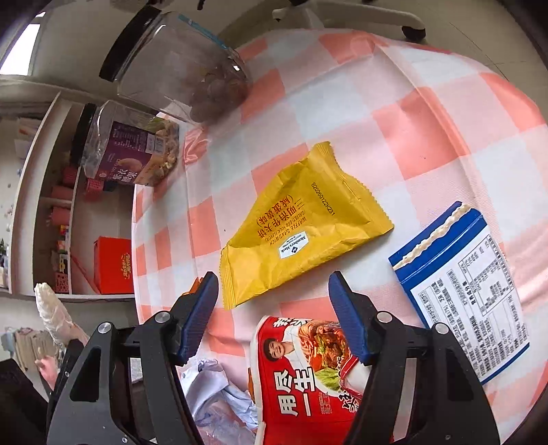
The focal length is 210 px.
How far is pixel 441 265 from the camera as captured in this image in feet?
0.25

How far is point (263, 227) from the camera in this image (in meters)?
0.16

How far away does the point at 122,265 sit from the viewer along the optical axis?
30.28 inches

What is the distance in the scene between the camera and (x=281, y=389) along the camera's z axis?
4.03 inches

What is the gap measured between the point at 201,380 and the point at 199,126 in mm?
286

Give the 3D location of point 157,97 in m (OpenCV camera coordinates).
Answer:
(-0.124, -0.136, 0.171)

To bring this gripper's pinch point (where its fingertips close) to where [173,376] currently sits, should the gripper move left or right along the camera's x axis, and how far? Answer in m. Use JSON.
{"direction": "left", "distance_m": 0.032}

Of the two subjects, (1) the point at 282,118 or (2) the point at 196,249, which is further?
(2) the point at 196,249

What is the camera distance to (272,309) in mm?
157

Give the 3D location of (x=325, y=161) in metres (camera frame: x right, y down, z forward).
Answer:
(0.034, -0.041, 0.133)

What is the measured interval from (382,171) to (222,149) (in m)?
0.16

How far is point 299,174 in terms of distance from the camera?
141 mm

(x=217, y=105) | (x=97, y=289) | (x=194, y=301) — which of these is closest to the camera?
(x=194, y=301)

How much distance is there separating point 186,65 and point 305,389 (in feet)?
0.90

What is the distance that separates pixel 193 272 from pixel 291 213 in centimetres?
14.4

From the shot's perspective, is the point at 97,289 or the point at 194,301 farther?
the point at 97,289

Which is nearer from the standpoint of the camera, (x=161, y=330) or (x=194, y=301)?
(x=161, y=330)

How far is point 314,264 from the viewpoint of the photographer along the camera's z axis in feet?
0.42

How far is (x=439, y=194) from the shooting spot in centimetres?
9.6

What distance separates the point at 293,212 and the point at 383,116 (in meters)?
0.10

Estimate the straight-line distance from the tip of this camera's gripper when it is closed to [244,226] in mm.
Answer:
54

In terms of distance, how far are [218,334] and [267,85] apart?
10.24 inches

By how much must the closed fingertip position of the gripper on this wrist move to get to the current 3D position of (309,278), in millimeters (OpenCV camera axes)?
(24, 1, 13)

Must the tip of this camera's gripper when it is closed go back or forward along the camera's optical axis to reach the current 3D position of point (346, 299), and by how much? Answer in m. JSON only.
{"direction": "back", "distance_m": 0.041}

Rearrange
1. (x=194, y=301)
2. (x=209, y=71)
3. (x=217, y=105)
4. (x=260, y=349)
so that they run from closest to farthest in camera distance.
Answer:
(x=194, y=301) → (x=260, y=349) → (x=209, y=71) → (x=217, y=105)

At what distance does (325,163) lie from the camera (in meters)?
0.13

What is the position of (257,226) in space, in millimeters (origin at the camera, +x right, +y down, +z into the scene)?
(-13, 2, 158)
